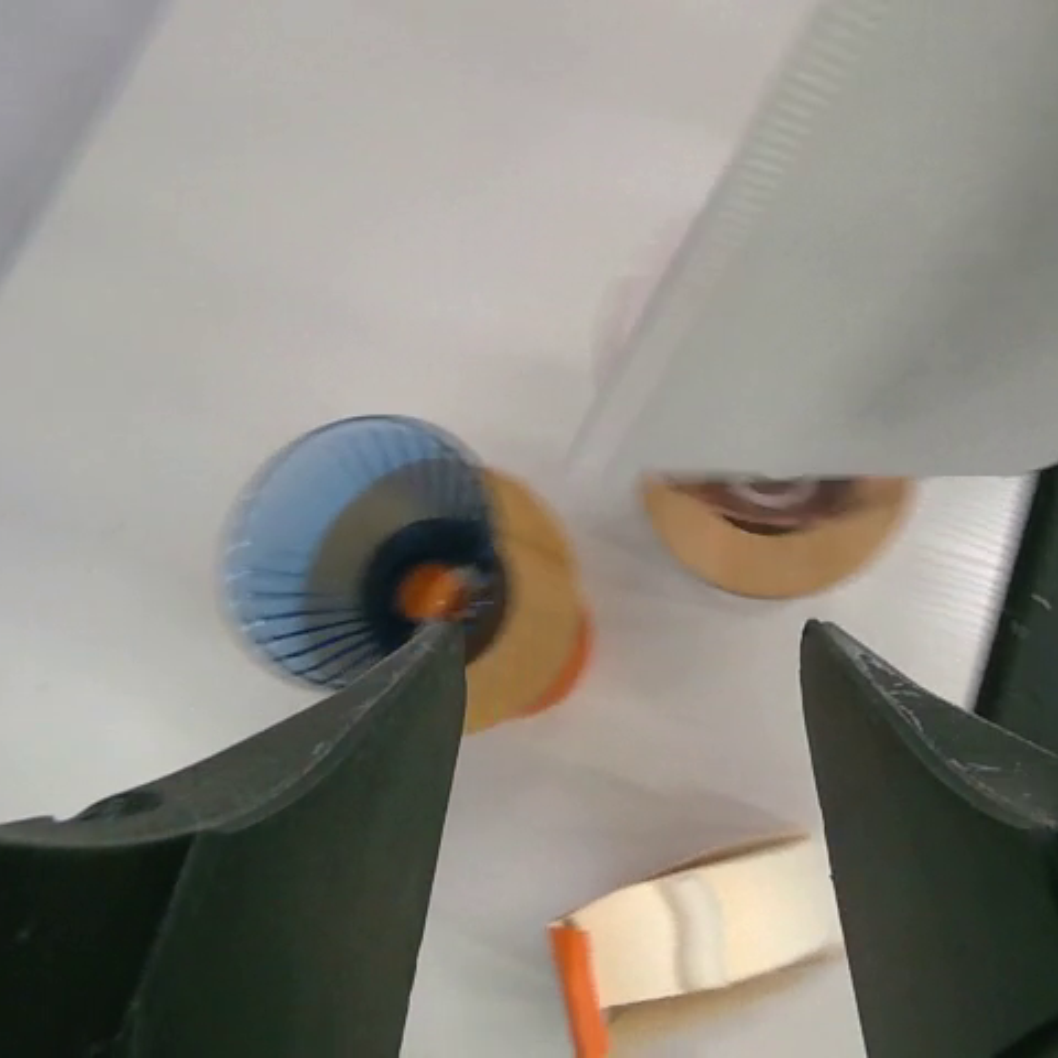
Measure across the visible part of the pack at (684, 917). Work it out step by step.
Real size: about 4.8 cm
Endpoints: (665, 876), (717, 988)
Apparent size = sqrt((717 - 665)^2 + (988 - 876)^2) = 123 px
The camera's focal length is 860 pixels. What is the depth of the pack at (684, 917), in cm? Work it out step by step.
Distance from the camera = focal length * real size / apparent size = 860 * 4.8 / 123 = 33.6 cm
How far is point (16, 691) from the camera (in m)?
0.520
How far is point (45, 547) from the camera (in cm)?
54.4
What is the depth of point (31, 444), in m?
0.564
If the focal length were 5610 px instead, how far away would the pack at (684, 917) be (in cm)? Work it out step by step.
Distance from the camera = focal length * real size / apparent size = 5610 * 4.8 / 123 = 218.9 cm
